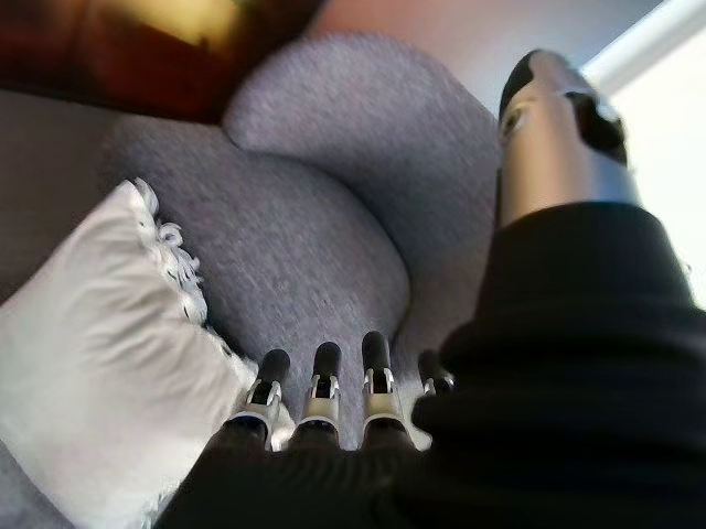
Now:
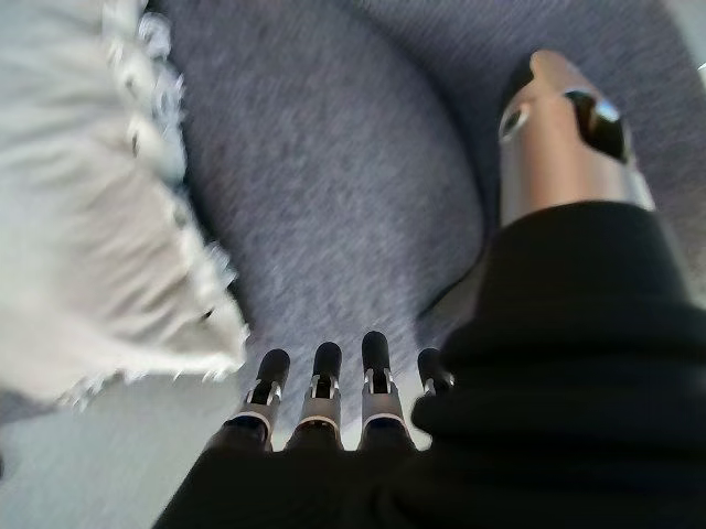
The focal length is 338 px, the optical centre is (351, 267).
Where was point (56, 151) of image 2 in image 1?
[146, 337]
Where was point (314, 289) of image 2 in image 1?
hidden
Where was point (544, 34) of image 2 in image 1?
[406, 137]
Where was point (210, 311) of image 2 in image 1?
hidden
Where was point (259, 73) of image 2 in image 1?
[244, 236]
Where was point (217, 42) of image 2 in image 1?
[214, 227]
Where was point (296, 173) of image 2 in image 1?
[285, 294]
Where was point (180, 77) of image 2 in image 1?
[194, 256]
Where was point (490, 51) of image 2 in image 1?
[374, 154]
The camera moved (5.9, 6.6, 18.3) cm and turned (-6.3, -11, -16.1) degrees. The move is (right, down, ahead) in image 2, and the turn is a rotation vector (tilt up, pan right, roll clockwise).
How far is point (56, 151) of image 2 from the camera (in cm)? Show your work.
Match in image 1: (146, 337)
Lens distortion: small
With the camera's turn undone = (146, 337) rotated by (6.3, 11, 16.1) degrees = (222, 250)
Shift in x = 222 - 56 = 166 px
Pixels from centre = 222 - 351 = -129 px
Depth = (focal length * move right - pixels from centre * move ahead) / shift = (338 * 5.9 - (-129) * 18.3) / 166 = (1994.2 - (-2360.7)) / 166 = 4354.9 / 166 = 26.2 cm
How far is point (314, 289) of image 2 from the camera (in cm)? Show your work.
Match in image 1: hidden, so can't triangulate
Depth: about 34.0 cm
